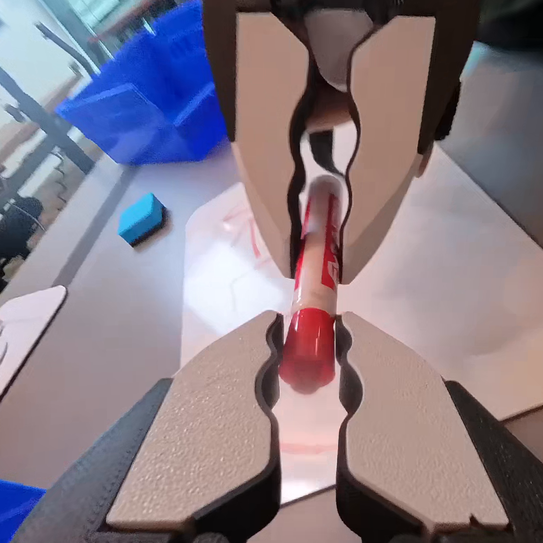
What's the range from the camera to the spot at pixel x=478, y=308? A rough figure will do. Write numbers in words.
Eighteen centimetres
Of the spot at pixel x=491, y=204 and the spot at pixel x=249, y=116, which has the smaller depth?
The spot at pixel x=249, y=116
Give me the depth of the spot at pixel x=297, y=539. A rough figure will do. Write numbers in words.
Fifteen centimetres
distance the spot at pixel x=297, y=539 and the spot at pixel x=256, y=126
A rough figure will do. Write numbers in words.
Seventeen centimetres
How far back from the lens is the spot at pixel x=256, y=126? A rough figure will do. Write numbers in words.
Fifteen centimetres
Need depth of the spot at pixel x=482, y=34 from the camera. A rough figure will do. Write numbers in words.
Thirty-three centimetres
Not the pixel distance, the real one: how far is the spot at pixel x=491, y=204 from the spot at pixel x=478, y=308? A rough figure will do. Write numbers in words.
Eight centimetres
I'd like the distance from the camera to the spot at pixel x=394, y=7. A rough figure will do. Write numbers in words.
Fifteen centimetres
